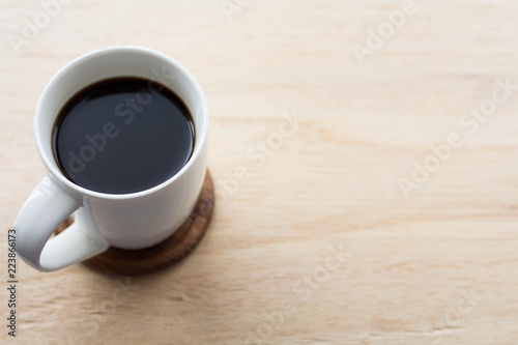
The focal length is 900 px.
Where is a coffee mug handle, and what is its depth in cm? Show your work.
Position in the image: (47, 223)
Opposite edges: (31, 193), (75, 262)
Size in pixels = sqrt((75 - 31)^2 + (262 - 193)^2) = 82 px
Real size: about 4.0 cm
Depth = focal length * real size / size in pixels = 900 * 4.0 / 82 = 43.9 cm
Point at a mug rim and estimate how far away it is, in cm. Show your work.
Position in the image: (127, 195)
Opposite edges: (36, 141), (206, 106)
Size in pixels = sqrt((206 - 36)^2 + (141 - 106)^2) = 174 px
Real size: about 8.7 cm
Depth = focal length * real size / size in pixels = 900 * 8.7 / 174 = 45.0 cm
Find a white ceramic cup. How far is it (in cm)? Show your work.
Position in the image: (101, 206)
Opposite edges: (59, 268), (163, 55)
Size in pixels = sqrt((163 - 59)^2 + (268 - 55)^2) = 237 px
Real size: about 12.3 cm
Depth = focal length * real size / size in pixels = 900 * 12.3 / 237 = 46.7 cm
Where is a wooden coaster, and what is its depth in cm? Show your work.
Position in the image: (162, 249)
Opposite edges: (99, 271), (211, 216)
Size in pixels = sqrt((211 - 99)^2 + (271 - 216)^2) = 125 px
Real size: about 7.3 cm
Depth = focal length * real size / size in pixels = 900 * 7.3 / 125 = 52.6 cm
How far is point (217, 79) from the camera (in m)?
0.568
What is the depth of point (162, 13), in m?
0.583
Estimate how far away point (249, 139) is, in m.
0.557
